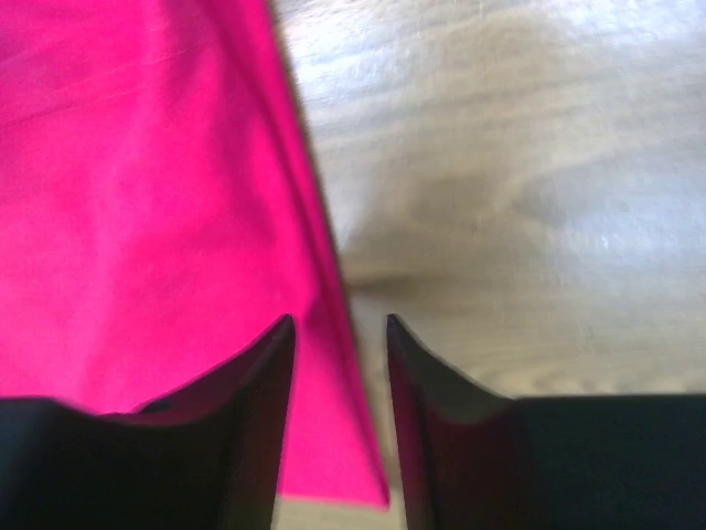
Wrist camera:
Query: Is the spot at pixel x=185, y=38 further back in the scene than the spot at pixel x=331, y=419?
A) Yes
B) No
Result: B
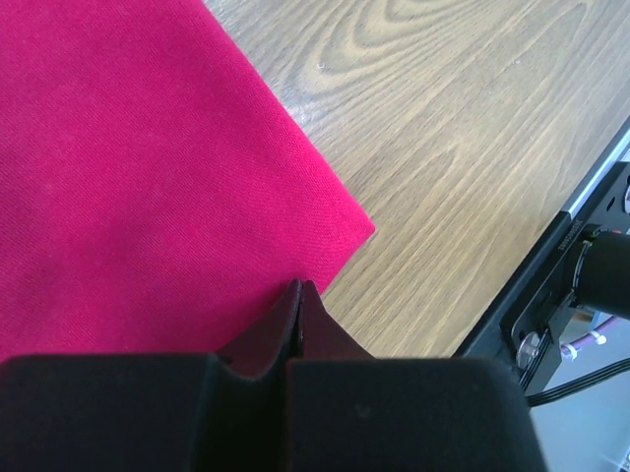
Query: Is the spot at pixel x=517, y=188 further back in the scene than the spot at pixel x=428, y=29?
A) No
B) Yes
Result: B
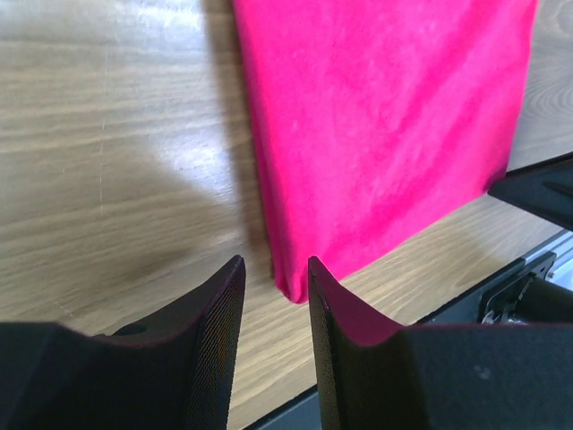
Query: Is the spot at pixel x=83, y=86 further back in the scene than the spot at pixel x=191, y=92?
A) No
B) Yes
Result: A
